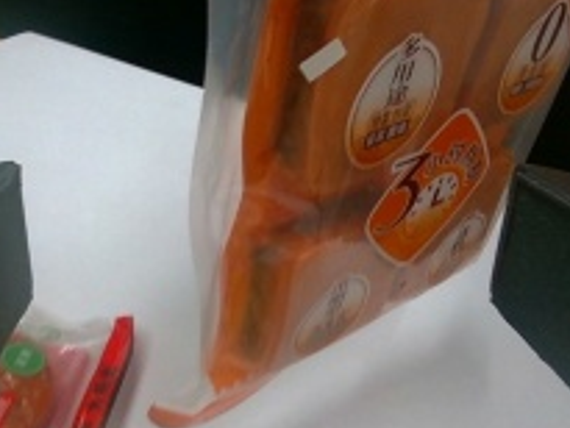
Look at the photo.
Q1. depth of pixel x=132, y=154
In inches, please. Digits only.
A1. 16.4

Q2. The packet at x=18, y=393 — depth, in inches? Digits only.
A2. 8.6

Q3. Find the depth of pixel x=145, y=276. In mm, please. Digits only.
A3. 318

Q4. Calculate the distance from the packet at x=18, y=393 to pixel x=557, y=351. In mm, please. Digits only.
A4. 195

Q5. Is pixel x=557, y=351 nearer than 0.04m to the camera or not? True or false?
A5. False

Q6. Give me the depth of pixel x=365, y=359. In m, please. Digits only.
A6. 0.306

